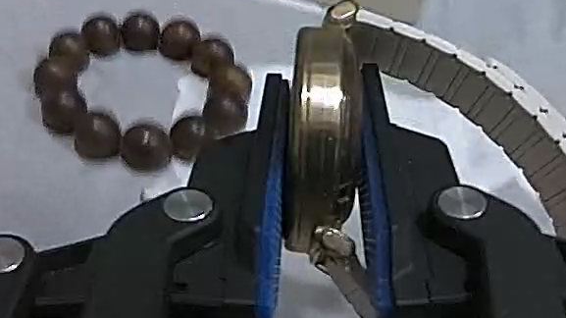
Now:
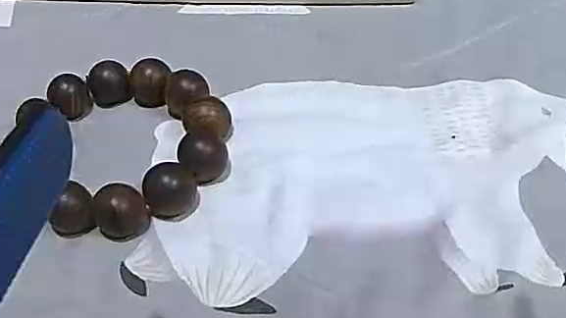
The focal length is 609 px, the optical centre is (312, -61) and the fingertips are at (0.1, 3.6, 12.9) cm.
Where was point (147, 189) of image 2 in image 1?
[174, 133]
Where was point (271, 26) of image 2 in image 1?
[288, 17]
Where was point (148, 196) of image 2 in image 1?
[173, 139]
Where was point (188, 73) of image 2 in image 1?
[217, 40]
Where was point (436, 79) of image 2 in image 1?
[428, 95]
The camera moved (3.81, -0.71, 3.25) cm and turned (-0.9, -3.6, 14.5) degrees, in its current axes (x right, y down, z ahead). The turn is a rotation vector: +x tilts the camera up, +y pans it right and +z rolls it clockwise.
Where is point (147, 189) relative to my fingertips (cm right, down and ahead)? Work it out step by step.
Same point in image 1: (174, 133)
Lens distortion: too large to triangulate
Depth by eye ≈ 19.2 cm
Right of the camera ≈ -5.7 cm
Down from the camera ≈ 8.6 cm
Offset = (right, down, depth) - fingertips = (-5.7, 8.6, 19.2) - (0.1, 3.6, 12.9) = (-5.8, 5.0, 6.3) cm
Between the fingers? no
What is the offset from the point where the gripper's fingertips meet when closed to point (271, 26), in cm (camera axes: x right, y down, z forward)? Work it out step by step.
Same point in image 1: (288, 17)
Lens distortion: small
Corrected for the turn = (288, 17) rotated by (0.9, 3.6, -14.5) degrees = (345, 6)
Parallax in x = 345 - 271 = 74 px
Pixels from centre = 345 - 312 = 33 px
Depth = (focal length · move right - pixels from centre · move ahead) / parallax = (609 · 3.81 - 33 · 3.25) / 74 = (2320.29 - 107.25) / 74 = 2213.04 / 74 = 29.9 cm
Right of the camera = (x - centre x) · depth / focal length = (271 - 312) · 29.9 / 609 = -2.0 cm
Down from the camera = (y - centre y) · depth / focal length = (26 - (-61)) · 29.9 / 609 = 4.3 cm
Offset = (right, down, depth) - fingertips = (-2.0, 4.3, 29.9) - (0.1, 3.6, 12.9) = (-2.1, 0.7, 17.0) cm
Between the fingers? no
